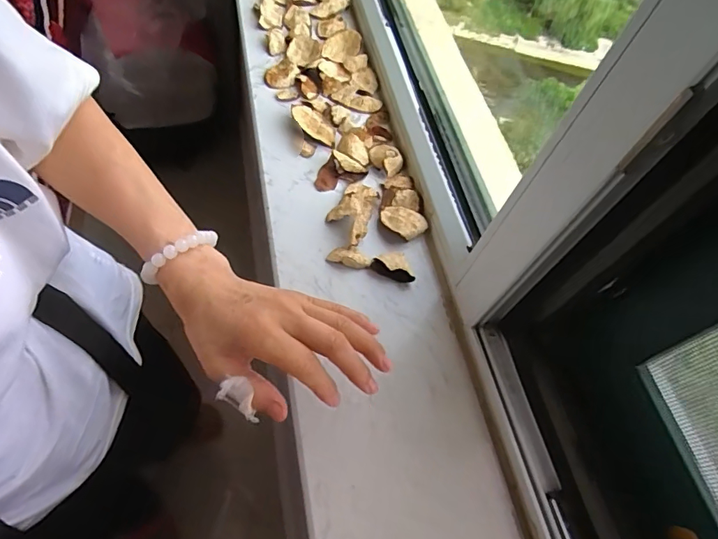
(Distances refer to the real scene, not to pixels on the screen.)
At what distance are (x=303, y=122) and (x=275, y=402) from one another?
0.33m

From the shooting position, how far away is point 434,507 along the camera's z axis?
35.1cm

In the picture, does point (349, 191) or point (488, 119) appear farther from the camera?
point (488, 119)

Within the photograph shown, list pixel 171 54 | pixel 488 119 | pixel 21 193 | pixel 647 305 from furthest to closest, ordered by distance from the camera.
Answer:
pixel 171 54 > pixel 488 119 > pixel 647 305 > pixel 21 193

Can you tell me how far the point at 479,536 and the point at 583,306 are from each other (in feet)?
0.60

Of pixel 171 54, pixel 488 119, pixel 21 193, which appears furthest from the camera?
pixel 171 54

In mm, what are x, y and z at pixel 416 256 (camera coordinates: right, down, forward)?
(54, -12, 458)

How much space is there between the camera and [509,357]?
1.333ft

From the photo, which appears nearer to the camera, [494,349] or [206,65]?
[494,349]

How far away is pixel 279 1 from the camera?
63.9 centimetres

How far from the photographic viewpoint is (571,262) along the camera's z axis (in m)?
0.33

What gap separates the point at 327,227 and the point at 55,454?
305 millimetres

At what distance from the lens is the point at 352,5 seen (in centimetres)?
64.7

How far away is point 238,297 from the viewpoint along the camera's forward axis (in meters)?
0.33

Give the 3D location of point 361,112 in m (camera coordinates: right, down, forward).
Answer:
(0.002, -0.183, 0.552)

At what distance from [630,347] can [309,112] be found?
1.266 feet

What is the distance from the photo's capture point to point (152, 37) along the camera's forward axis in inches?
49.28

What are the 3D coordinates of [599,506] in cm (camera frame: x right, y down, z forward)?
(17.5, 17.2, 35.3)

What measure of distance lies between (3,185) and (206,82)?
1.11 m

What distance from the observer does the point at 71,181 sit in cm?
34.8

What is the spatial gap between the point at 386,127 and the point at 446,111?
2.70 inches

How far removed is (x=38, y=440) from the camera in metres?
0.36

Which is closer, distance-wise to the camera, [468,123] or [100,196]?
[100,196]
